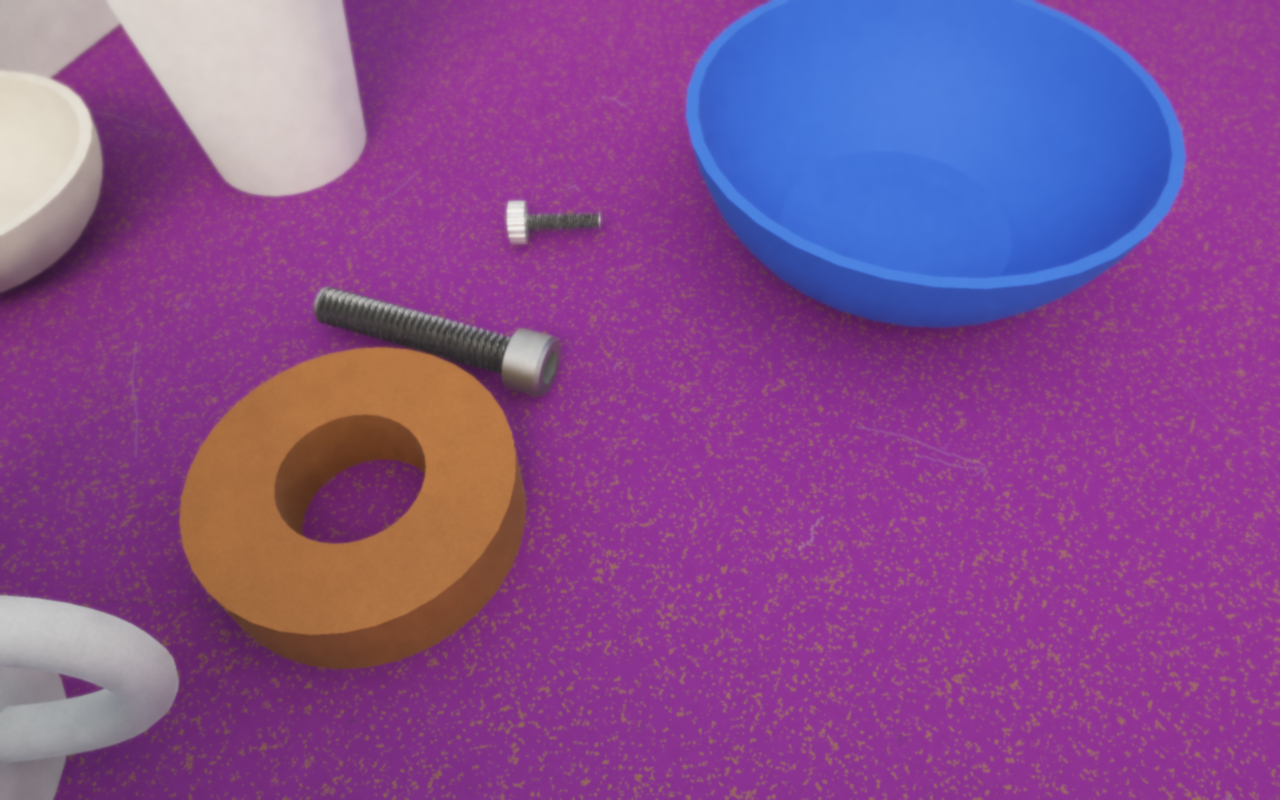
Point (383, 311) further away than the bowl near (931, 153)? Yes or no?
no
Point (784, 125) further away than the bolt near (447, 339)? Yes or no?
yes
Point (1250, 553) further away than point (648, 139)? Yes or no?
no
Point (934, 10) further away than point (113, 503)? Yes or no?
yes
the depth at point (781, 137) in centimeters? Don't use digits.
twenty-seven centimetres
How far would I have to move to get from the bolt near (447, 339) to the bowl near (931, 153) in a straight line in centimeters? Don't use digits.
fifteen centimetres
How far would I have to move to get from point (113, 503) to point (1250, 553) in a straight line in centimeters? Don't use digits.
twenty-six centimetres
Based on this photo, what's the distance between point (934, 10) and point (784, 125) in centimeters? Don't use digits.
five centimetres
